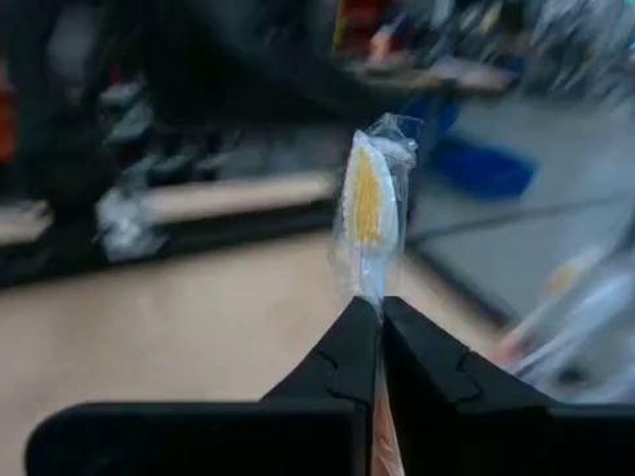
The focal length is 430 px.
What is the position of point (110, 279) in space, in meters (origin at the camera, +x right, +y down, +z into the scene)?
(-0.202, 0.041, 0.423)

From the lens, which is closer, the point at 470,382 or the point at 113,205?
the point at 470,382

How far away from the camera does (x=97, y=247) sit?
1.480 feet

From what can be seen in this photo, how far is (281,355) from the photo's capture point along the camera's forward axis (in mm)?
362

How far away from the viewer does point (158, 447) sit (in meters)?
0.04

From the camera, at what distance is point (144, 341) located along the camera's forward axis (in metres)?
0.36

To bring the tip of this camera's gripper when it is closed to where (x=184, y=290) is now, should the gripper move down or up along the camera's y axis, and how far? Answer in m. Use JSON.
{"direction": "down", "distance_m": 0.032}

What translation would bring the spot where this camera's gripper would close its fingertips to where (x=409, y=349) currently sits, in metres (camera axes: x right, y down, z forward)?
(0.002, 0.001, -0.033)

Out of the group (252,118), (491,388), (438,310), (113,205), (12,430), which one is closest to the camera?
(491,388)

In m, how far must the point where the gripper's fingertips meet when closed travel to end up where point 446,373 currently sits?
0.04

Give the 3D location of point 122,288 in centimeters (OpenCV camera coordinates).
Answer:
(-18.6, 4.9, 41.4)

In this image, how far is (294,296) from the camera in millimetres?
426

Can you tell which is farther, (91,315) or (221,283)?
(221,283)

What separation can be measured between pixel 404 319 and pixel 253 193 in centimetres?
49.7

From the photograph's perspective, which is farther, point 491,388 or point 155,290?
point 155,290

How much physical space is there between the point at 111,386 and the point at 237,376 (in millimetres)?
91

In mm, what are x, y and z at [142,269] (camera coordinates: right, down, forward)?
(-178, 32, 441)

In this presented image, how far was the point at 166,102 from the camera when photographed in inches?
6.68

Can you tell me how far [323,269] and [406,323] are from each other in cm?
38.3

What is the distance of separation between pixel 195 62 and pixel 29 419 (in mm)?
275

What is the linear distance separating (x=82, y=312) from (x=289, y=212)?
0.831 ft

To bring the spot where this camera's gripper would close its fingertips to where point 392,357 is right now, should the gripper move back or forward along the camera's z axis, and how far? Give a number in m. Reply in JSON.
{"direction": "back", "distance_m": 0.022}

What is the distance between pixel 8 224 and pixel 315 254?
320mm

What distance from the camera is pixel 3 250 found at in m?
0.41

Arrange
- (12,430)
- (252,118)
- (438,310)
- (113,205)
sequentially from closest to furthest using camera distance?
(252,118), (12,430), (438,310), (113,205)

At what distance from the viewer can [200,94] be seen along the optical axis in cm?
16.7

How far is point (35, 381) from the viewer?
0.32 metres
